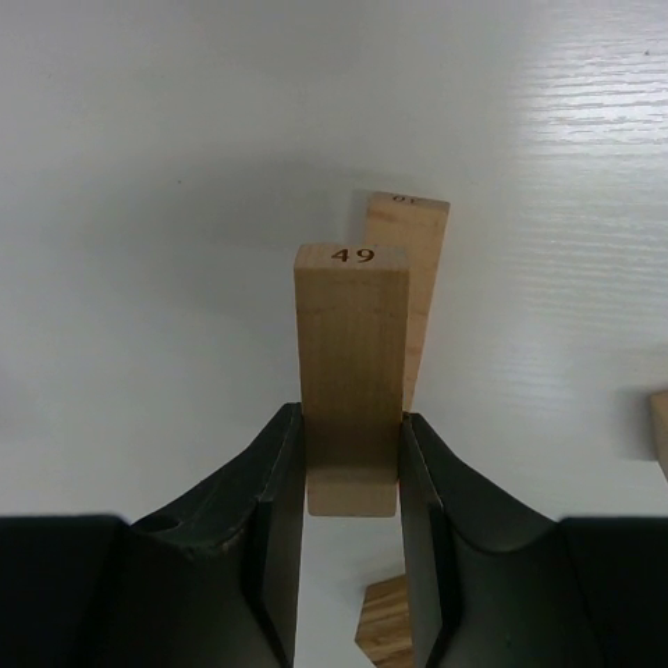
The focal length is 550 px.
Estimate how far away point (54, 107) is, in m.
0.187
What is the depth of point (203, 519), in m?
0.073
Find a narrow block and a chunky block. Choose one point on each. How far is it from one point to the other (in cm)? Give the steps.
Narrow block: pixel (352, 288), depth ≈ 11.6 cm
Chunky block: pixel (404, 221), depth ≈ 16.9 cm
Offset across the image ≈ 3.0 cm
Depth offset = 16.9 - 11.6 = 5.3 cm
Total distance = √(offset across the image² + depth offset²) = √(3.0² + 5.3²) = 6.1 cm
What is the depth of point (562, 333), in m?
0.186
